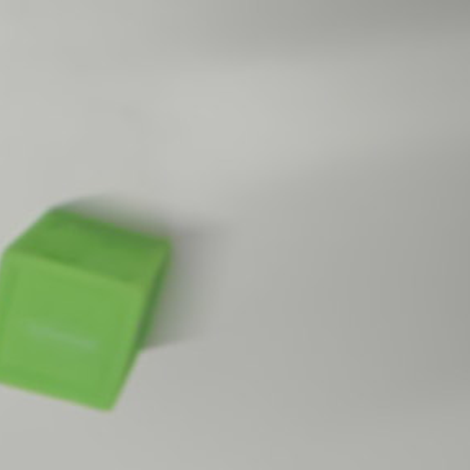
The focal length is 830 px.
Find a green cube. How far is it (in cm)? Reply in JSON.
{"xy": [77, 284], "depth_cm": 30.7}
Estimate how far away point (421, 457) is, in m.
0.384
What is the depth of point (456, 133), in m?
0.340
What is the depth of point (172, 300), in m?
0.365
